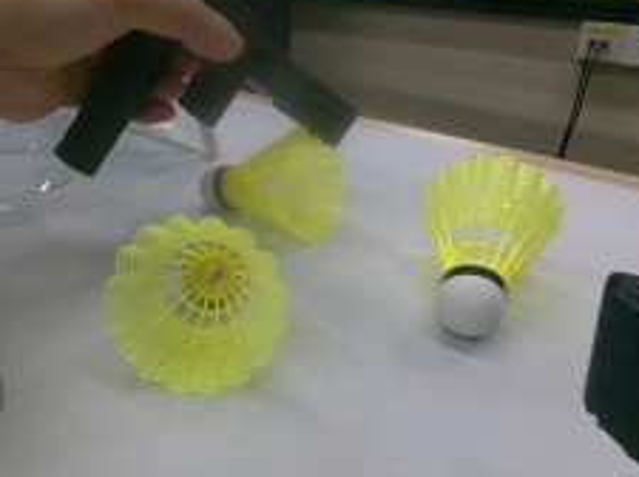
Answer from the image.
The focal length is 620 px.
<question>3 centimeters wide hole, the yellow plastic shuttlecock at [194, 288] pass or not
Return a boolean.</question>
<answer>false</answer>
